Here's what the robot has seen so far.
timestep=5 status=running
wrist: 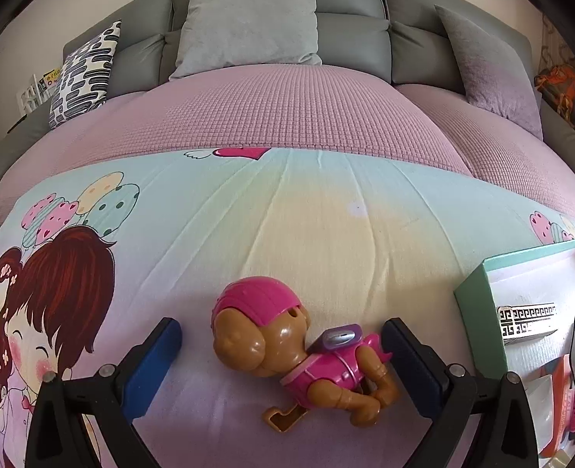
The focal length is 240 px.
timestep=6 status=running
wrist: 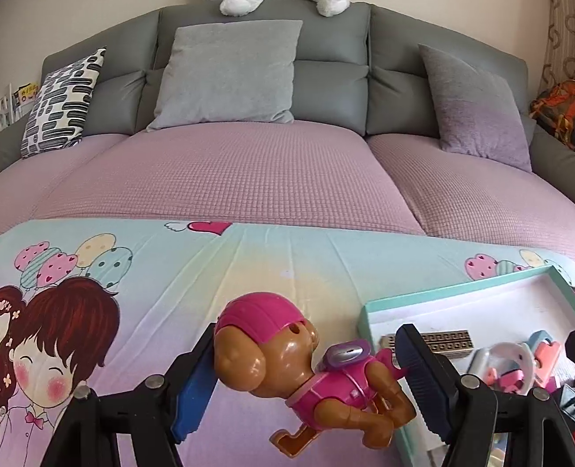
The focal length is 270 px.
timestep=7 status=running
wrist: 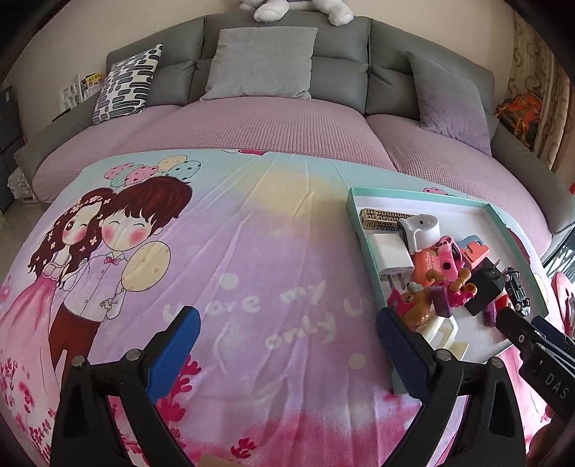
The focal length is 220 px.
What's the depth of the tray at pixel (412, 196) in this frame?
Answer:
263 mm.
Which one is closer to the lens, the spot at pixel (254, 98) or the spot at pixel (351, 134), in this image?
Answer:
The spot at pixel (351, 134).
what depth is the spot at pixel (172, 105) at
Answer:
775 mm.
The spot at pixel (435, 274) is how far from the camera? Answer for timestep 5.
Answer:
118 mm.
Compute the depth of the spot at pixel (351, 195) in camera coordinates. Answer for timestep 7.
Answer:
242 mm.
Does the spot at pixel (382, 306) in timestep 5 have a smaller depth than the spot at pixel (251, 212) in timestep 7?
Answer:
Yes.
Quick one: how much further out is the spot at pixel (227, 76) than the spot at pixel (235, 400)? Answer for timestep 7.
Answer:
461 mm.
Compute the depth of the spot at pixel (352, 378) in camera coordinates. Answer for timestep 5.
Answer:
72 mm.
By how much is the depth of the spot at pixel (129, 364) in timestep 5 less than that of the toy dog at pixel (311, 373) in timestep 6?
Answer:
23 mm.
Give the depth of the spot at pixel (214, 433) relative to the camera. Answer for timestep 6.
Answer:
136 mm.
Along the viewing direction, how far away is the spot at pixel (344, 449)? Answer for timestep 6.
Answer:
130 mm.
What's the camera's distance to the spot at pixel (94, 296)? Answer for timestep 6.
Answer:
211 mm.
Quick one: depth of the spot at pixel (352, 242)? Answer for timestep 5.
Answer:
132 mm.
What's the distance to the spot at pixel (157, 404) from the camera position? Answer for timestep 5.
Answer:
75 mm.
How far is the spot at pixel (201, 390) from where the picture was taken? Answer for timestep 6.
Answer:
77 mm.
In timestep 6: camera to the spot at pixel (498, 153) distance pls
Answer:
618 mm.
